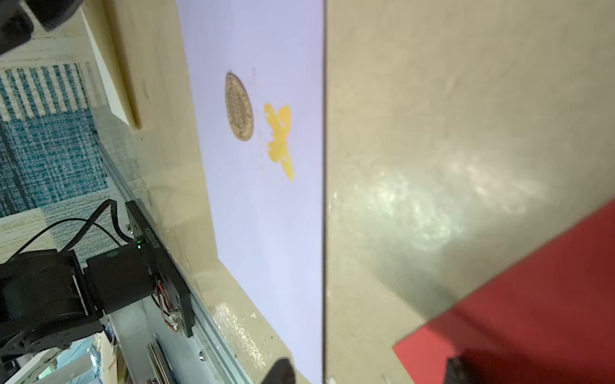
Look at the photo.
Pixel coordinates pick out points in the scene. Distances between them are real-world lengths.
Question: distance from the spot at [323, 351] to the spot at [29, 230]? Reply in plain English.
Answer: Somewhere around 71.9 cm.

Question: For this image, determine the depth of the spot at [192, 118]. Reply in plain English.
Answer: That's 21.1 cm.

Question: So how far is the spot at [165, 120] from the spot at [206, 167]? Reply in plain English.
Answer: Estimated: 6.5 cm.

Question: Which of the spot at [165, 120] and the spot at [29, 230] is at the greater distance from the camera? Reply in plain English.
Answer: Looks like the spot at [29, 230].

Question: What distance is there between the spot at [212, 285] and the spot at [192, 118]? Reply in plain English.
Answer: approx 13.4 cm

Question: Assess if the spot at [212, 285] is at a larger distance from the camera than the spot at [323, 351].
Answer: Yes.

